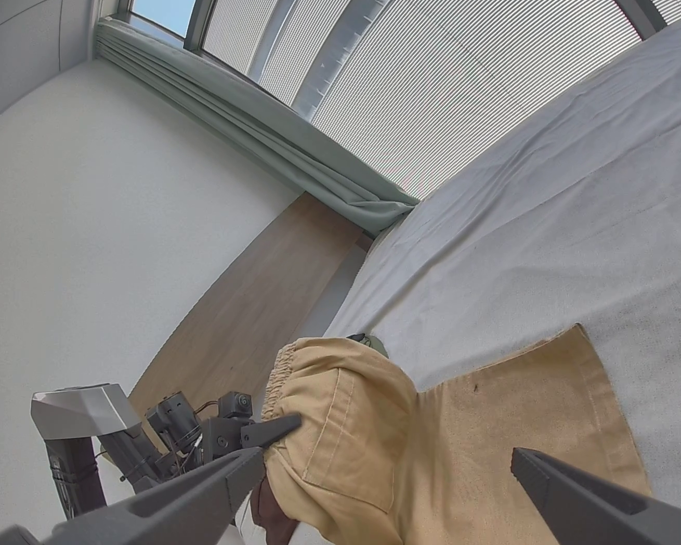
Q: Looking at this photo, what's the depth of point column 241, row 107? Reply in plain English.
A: The distance between the lens and point column 241, row 107 is 124.8 cm.
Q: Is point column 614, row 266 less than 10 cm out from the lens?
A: No.
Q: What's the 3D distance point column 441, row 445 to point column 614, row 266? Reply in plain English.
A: Straight-line distance, point column 441, row 445 to point column 614, row 266: 27.4 cm.
